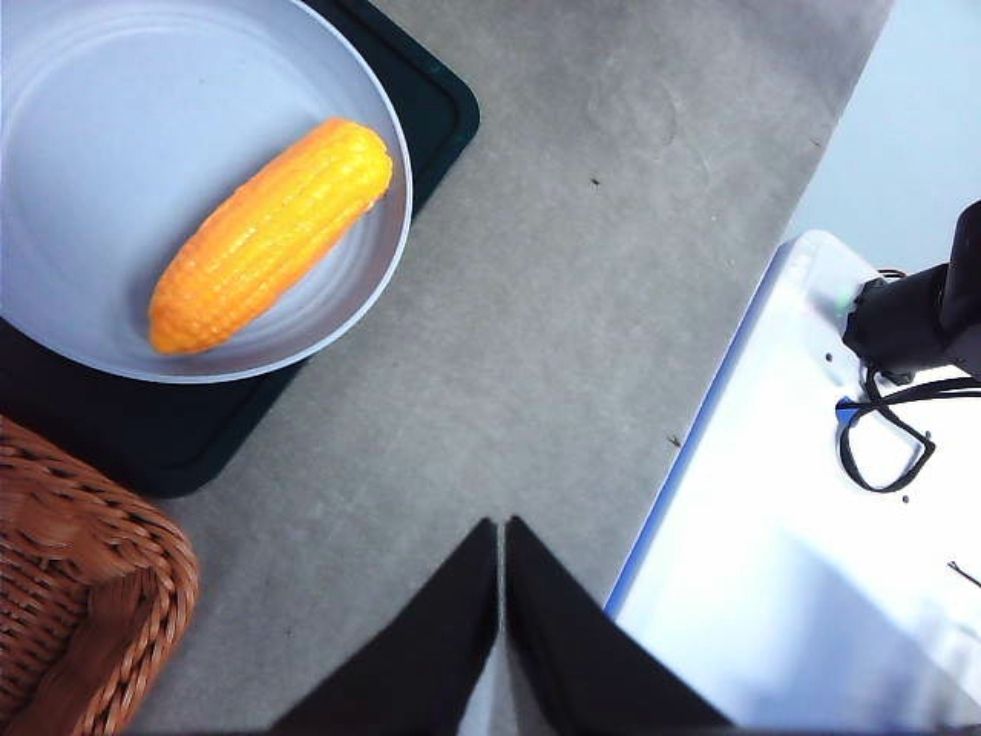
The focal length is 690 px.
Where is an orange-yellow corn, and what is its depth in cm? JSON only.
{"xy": [272, 230], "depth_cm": 30.3}
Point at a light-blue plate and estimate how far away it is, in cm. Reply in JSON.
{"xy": [92, 138], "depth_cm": 32.3}
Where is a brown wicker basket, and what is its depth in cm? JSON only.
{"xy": [77, 583], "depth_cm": 28.5}
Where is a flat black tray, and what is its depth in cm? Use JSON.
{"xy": [186, 437], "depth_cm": 31.9}
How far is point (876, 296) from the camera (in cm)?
46.3
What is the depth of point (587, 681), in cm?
7.3
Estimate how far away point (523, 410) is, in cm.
38.5
